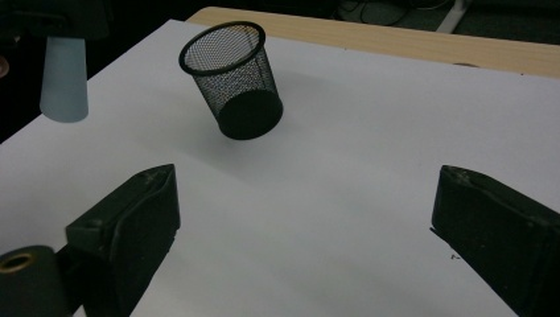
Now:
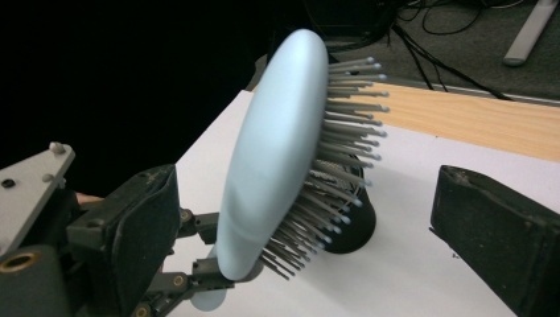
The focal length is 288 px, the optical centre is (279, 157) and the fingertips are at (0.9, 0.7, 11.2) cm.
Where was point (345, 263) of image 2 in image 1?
[246, 147]
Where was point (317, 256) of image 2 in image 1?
[217, 138]
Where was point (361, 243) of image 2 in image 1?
[263, 129]
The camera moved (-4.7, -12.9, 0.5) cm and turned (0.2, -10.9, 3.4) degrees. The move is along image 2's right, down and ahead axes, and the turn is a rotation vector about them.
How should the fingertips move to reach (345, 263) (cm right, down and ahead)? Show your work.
Same point in image 1: (246, 147)
Lens distortion: small
With the camera's turn undone = (246, 147) rotated by (-0.2, 10.9, -3.4) degrees = (300, 148)
Parallax in y = 148 - 263 = -115 px
Pixels from centre = 148 - 157 = -9 px
Depth = (focal length × move down - pixels from centre × move ahead) / parallax = (288 × (-12.9) - (-9) × 0.5) / (-115) = (-3715.2 - (-4.5)) / (-115) = -3710.7 / (-115) = 32.3 cm
Right of the camera = (x - centre x) × depth / focal length = (345 - 279) × 32.3 / 288 = 7.4 cm
Down from the camera = (y - centre y) × depth / focal length = (263 - 157) × 32.3 / 288 = 11.9 cm
From the fingertips = (right, down, depth) - fingertips = (7.4, 11.9, 32.3) - (0.9, 0.7, 11.2) = (6.5, 11.2, 21.1) cm
Between the fingers? no
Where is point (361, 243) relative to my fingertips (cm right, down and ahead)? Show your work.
Same point in image 1: (263, 129)
Lens distortion: small
With the camera's turn undone = (263, 129) rotated by (-0.2, 10.9, -3.4) degrees = (316, 129)
Parallax in y = 129 - 243 = -114 px
Pixels from centre = 129 - 157 = -28 px
Depth = (focal length × move down - pixels from centre × move ahead) / parallax = (288 × (-12.9) - (-28) × 0.5) / (-114) = (-3715.2 - (-14)) / (-114) = -3701.2 / (-114) = 32.5 cm
Right of the camera = (x - centre x) × depth / focal length = (361 - 279) × 32.5 / 288 = 9.3 cm
Down from the camera = (y - centre y) × depth / focal length = (243 - 157) × 32.5 / 288 = 9.7 cm
From the fingertips = (right, down, depth) - fingertips = (9.3, 9.7, 32.5) - (0.9, 0.7, 11.2) = (8.4, 9.0, 21.3) cm
Between the fingers? no
